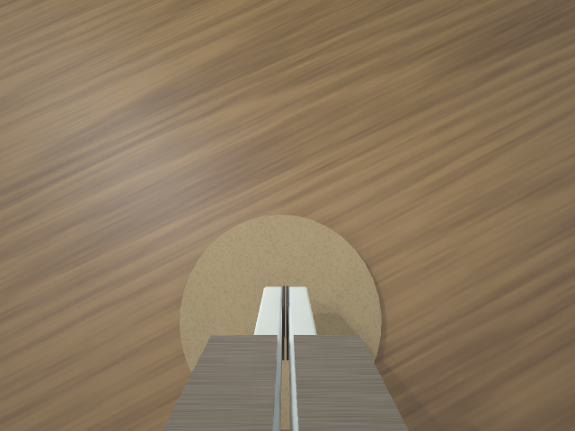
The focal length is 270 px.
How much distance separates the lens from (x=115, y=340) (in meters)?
0.142

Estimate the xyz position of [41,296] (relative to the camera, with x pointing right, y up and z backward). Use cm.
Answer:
(-13.9, -4.6, -15.1)

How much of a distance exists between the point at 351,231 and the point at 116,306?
0.137 metres

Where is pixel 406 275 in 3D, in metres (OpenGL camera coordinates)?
(0.063, -0.032, -0.141)

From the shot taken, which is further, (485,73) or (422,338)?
(485,73)

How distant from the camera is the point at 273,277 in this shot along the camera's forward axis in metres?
0.141

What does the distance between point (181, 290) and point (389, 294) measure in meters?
0.112

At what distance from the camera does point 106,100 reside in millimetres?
182

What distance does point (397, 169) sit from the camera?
15.6 centimetres

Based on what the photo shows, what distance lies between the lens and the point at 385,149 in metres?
0.160

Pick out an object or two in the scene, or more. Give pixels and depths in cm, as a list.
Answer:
- coaster [278,262]: 14.3 cm

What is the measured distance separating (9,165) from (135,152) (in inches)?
3.33

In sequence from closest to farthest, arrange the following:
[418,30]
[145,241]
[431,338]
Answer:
[431,338] < [145,241] < [418,30]

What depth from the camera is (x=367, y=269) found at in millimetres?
139

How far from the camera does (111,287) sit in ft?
0.490

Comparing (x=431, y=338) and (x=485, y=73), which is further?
(x=485, y=73)

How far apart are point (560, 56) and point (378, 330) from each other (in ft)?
0.675

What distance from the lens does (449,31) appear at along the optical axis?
0.583ft
